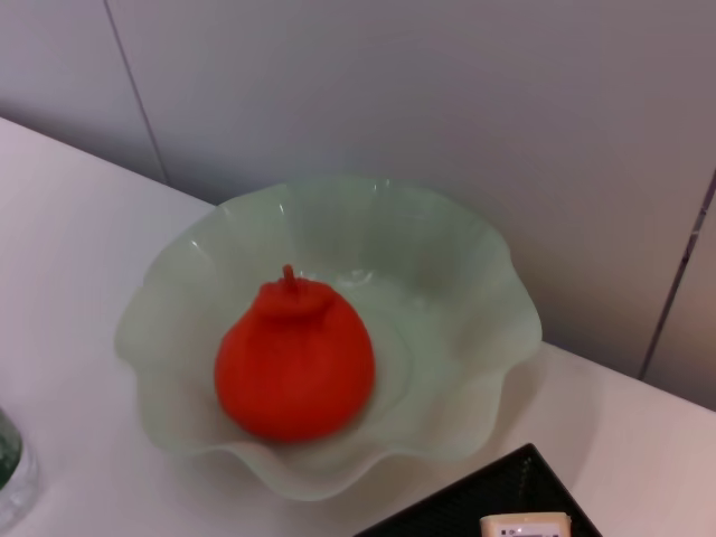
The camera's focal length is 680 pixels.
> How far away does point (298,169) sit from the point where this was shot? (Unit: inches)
18.9 in.
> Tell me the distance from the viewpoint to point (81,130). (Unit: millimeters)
595 mm.
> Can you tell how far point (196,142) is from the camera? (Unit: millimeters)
521 mm.
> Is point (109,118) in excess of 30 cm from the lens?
Yes.
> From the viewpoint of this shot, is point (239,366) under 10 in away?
No.
